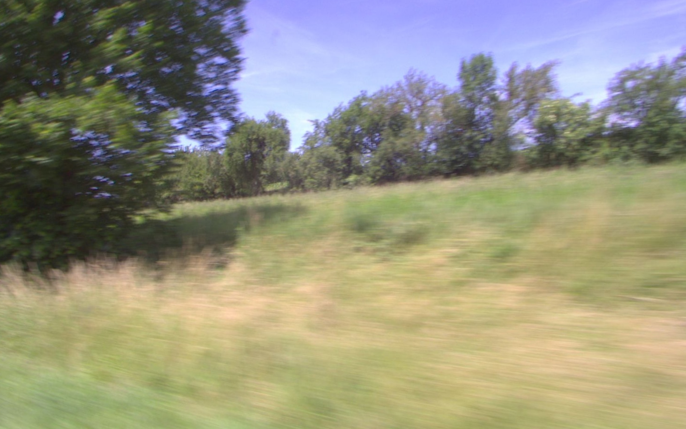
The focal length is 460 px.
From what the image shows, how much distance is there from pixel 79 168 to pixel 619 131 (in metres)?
24.7

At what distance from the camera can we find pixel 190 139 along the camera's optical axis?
15.1 meters

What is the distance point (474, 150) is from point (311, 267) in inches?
860

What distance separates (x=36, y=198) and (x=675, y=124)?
81.7ft

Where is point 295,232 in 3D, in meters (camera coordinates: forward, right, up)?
(10.88, -1.14, -0.41)

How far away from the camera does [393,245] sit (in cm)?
934

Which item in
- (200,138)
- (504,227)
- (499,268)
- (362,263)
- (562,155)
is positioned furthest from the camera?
(562,155)

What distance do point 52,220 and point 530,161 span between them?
78.0 feet

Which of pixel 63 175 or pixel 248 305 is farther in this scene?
pixel 63 175

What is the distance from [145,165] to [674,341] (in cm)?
839

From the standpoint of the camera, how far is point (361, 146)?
112 ft

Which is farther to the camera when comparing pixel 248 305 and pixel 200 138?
pixel 200 138

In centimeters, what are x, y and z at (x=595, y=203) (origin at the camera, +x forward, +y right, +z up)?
(768, 406, 16)

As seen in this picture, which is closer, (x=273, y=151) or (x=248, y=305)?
(x=248, y=305)

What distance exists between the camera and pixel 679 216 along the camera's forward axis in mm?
6947

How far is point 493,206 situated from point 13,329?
28.1 ft

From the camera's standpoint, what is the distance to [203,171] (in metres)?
49.1

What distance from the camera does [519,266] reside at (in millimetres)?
7021

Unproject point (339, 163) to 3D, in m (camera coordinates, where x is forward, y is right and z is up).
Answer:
(34.33, -0.34, 3.62)

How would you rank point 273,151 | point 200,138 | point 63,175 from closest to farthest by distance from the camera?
point 63,175 < point 200,138 < point 273,151

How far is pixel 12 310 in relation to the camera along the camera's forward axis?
7.00 m

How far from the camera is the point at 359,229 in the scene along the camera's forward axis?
987 centimetres

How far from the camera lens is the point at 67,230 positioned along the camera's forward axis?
10.3 meters
